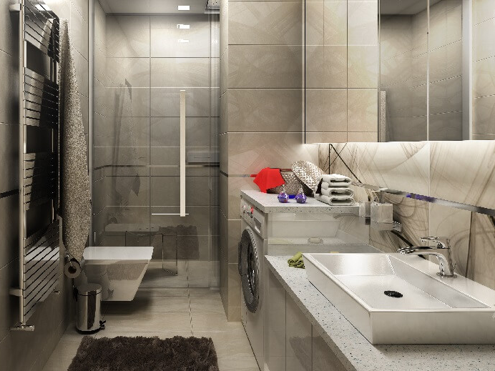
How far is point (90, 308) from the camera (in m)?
3.27
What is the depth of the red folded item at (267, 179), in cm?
318.6
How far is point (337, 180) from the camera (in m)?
2.58
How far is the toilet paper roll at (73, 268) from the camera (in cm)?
282.7
